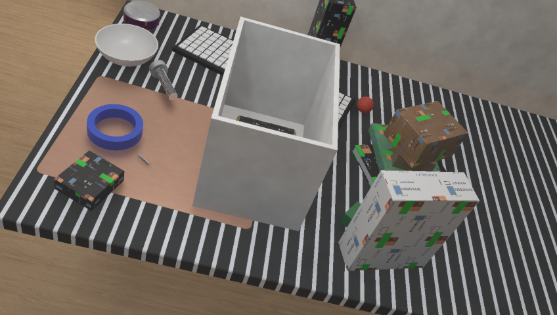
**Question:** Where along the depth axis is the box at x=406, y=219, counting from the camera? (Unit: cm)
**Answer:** around 83.0 cm

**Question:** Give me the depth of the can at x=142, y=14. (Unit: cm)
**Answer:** around 123.8 cm

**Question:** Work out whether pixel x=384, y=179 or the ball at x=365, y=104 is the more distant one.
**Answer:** the ball at x=365, y=104

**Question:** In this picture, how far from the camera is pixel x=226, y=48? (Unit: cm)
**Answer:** around 126.0 cm

